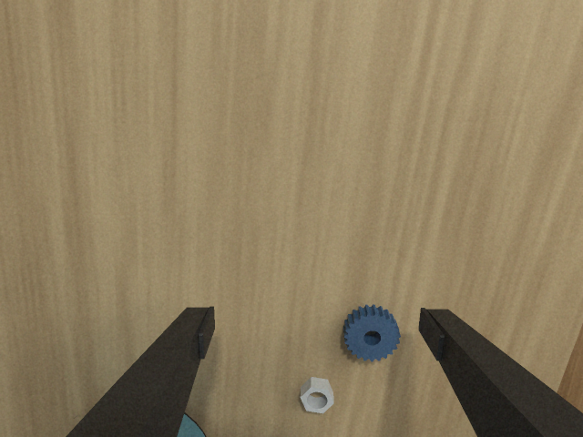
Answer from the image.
Which way, and how far, should the hand shift sideways to be centered on the spot at pixel (352, 406) (m)? No need to be exact.
=> right by 0.02
Please find the distance between the spot at pixel (477, 294) and the gripper's fingertips. (in m) No need to be exact. Leave out the unit.
=> 0.07
Please estimate the fingertips' distance from the gear at (373, 341). (in m) No need to be exact. Leave out the unit.
=> 0.04
Q: in the tool frame, how should the end effector translate to align with the nut at (317, 401) (m)? No need to be exact.
=> right by 0.00 / down by 0.06
How much more must the gripper move forward for its fingers to be level with the nut at (317, 401) (m)? No need to be exact. Leave out the unit.
=> 0.03
Vertical offset of the spot at pixel (352, 406) w.r.t. gripper axis, end-effector frame. (in m) No need to be exact.
=> down by 0.06
Determine the displacement, expressed in the gripper frame, that brings the fingertips to the spot at pixel (323, 106). (in m) No need to be exact.
=> right by 0.00 / up by 0.07 / forward by 0.02
